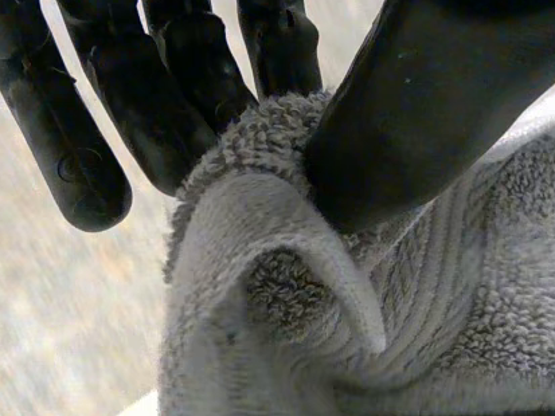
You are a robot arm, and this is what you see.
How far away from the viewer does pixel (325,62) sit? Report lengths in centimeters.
65.3 centimeters.
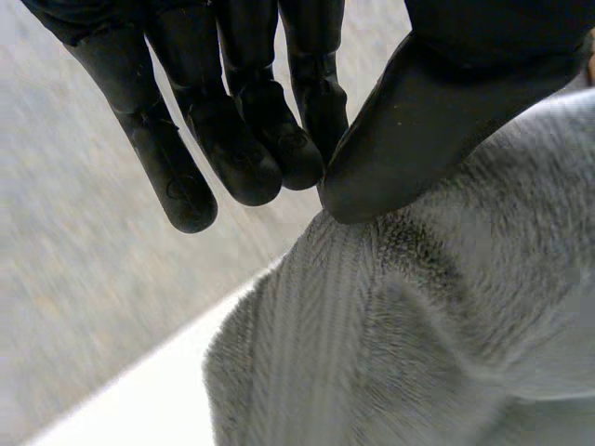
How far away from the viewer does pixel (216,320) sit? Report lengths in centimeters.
58.0 centimeters.
